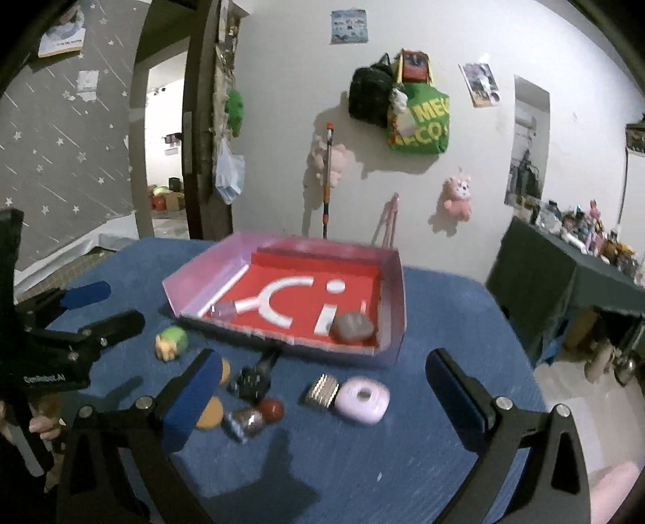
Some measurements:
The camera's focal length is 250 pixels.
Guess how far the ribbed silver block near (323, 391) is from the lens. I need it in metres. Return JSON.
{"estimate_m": 0.224}
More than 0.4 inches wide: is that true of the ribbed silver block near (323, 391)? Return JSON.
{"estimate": true}
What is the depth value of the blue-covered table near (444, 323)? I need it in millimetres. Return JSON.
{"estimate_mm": 356}
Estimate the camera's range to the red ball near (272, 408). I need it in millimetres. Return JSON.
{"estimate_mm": 204}
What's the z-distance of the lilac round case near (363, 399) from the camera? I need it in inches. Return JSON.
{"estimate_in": 8.5}
